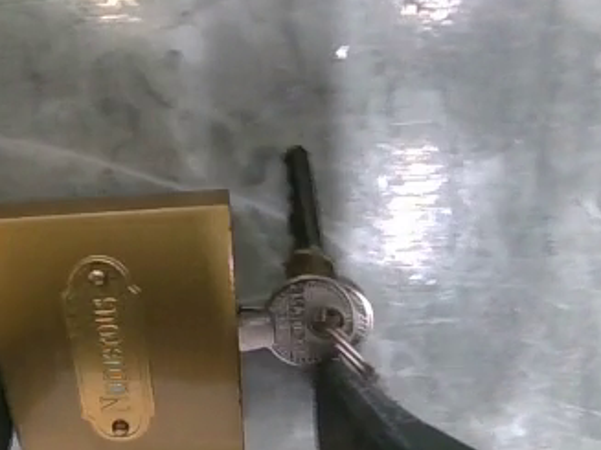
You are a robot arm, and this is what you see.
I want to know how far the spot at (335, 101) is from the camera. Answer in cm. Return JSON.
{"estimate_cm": 13.1}
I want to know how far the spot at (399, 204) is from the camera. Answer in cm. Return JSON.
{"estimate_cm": 14.0}
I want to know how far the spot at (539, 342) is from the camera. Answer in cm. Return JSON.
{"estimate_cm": 15.5}
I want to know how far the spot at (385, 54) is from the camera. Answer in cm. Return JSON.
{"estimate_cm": 12.9}
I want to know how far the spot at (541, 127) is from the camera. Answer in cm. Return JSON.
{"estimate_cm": 13.7}
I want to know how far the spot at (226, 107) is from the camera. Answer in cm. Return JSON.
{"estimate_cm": 12.9}
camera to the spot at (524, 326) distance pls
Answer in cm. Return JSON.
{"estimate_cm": 15.3}
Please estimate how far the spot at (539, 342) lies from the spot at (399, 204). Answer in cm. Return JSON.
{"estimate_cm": 4.4}
